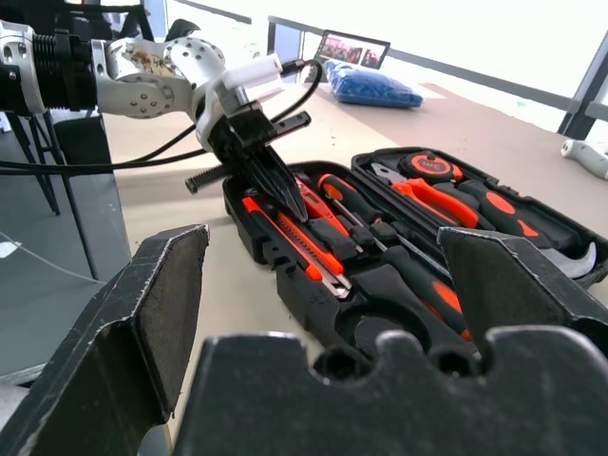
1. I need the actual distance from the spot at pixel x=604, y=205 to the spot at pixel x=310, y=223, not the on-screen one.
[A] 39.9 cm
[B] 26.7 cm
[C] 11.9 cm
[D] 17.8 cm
[A] 39.9 cm
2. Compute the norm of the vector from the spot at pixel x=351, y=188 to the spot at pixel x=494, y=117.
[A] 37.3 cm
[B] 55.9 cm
[B] 55.9 cm
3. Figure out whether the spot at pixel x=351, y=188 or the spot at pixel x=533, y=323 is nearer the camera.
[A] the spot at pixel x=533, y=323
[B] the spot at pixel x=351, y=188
[A] the spot at pixel x=533, y=323
